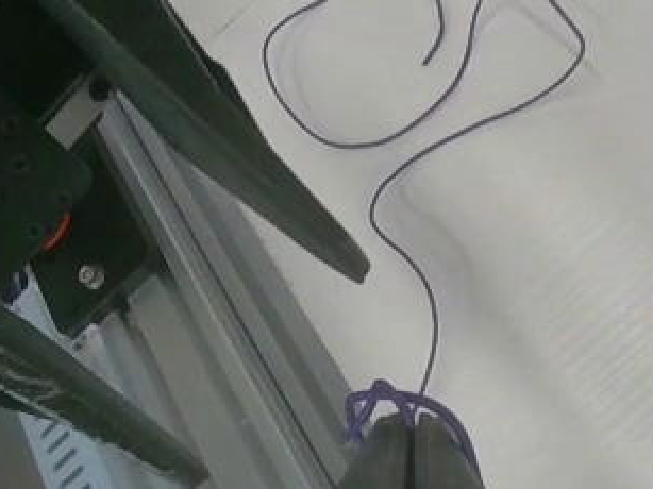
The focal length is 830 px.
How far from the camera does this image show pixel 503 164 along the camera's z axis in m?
0.359

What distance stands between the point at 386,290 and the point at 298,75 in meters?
0.135

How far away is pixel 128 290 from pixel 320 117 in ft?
0.435

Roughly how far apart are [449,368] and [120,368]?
0.595 ft

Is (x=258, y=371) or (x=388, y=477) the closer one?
(x=388, y=477)

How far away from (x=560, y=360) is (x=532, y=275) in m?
0.038

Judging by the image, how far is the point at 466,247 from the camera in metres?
0.354

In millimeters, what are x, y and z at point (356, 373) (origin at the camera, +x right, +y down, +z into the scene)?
(13, 56, 359)

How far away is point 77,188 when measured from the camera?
201mm

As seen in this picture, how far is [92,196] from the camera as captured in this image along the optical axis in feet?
1.539

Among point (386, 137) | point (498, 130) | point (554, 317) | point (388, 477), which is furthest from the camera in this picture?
point (386, 137)

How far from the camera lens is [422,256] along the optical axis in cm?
36.4

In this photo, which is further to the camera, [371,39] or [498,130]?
[371,39]

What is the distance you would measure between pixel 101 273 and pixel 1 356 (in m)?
0.297

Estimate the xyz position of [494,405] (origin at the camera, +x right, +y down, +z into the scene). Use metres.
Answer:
(0.067, 0.064, 0.321)

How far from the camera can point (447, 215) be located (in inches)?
14.32

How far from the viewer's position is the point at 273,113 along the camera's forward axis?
17.35 inches

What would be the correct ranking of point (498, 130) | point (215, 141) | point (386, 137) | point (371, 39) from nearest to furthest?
point (215, 141), point (498, 130), point (386, 137), point (371, 39)

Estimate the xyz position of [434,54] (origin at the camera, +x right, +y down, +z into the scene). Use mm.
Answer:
(52, -88, 401)

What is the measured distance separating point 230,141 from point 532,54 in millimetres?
245

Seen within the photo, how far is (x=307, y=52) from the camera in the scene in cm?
44.4

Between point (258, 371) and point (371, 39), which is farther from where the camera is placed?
point (371, 39)

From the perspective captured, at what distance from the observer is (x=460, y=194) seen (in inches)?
14.36
